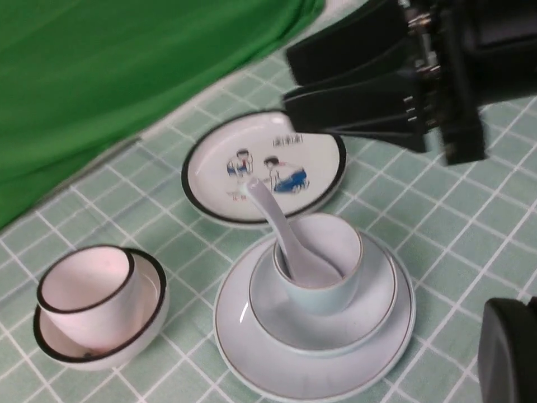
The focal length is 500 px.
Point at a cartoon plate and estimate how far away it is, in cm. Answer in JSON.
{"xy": [251, 146], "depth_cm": 61.9}
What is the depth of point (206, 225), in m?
0.55
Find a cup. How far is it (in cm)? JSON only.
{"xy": [90, 283], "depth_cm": 43.9}
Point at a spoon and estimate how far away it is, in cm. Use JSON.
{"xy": [314, 273], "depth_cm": 41.9}
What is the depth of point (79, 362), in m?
0.40
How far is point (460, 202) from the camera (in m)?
0.54
